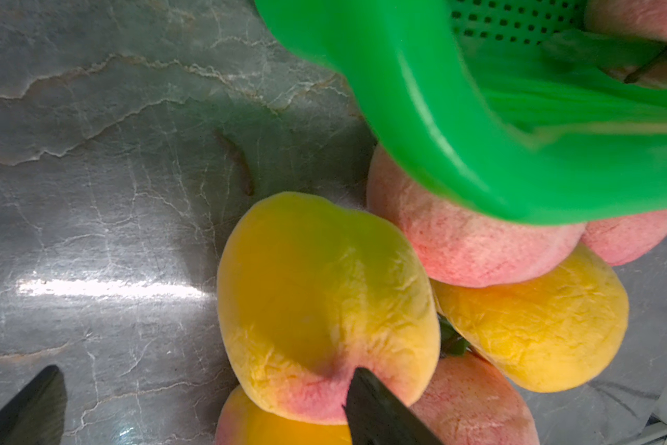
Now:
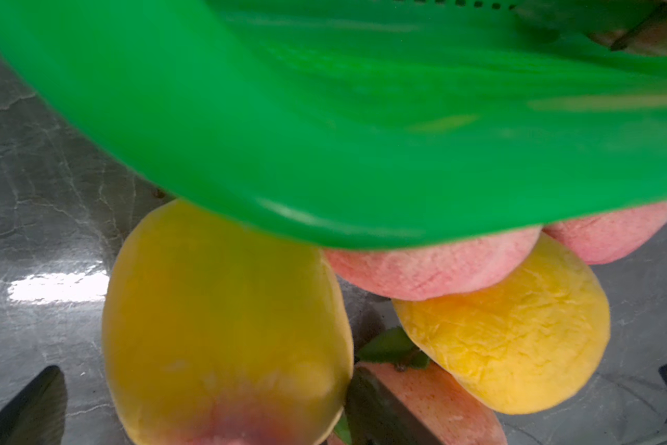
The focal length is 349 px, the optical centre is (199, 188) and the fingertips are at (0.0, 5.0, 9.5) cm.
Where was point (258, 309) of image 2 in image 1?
[374, 283]
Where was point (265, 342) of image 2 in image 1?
[378, 306]
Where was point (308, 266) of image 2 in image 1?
[404, 252]
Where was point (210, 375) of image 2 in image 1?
[334, 329]
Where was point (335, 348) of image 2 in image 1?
[426, 321]
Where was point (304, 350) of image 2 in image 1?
[407, 317]
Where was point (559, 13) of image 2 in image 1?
[579, 49]
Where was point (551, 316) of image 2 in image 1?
[583, 305]
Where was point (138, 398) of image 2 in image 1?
[268, 345]
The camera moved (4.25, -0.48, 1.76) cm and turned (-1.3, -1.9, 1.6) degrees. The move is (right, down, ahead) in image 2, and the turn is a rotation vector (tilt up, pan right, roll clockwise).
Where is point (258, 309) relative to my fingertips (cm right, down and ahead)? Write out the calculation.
In image 1: (374, 283)
Lens distortion: small
Without the rotation = (374, 283) rotated by (1.3, 1.9, -1.6) degrees = (390, 271)
Parallax in x = 390 - 258 = 132 px
Pixels from centre = 390 - 199 = 191 px
Depth = (focal length * move right - pixels from centre * move ahead) / parallax = (349 * 4.25 - 191 * 1.76) / 132 = (1483.25 - 336.16) / 132 = 1147.09 / 132 = 8.7 cm
Right of the camera ~ 1.5 cm
Down from the camera ~ 2.8 cm
Offset = (right, down, depth) - fingertips = (1.5, 2.8, 8.7) - (0.0, 5.0, 9.5) = (1.5, -2.2, -0.8) cm
Between the fingers? no
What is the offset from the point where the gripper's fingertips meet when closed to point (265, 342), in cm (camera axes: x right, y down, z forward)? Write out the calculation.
In image 1: (378, 306)
Lens distortion: small
Without the rotation = (378, 306) rotated by (1.3, 1.9, -1.6) degrees = (395, 294)
Parallax in x = 395 - 265 = 130 px
Pixels from centre = 395 - 199 = 196 px
Depth = (focal length * move right - pixels from centre * move ahead) / parallax = (349 * 4.25 - 196 * 1.76) / 130 = (1483.25 - 344.96) / 130 = 1138.29 / 130 = 8.8 cm
Right of the camera ~ 1.7 cm
Down from the camera ~ 3.6 cm
Offset = (right, down, depth) - fingertips = (1.7, 3.6, 8.8) - (0.0, 5.0, 9.5) = (1.7, -1.4, -0.7) cm
Between the fingers? maybe
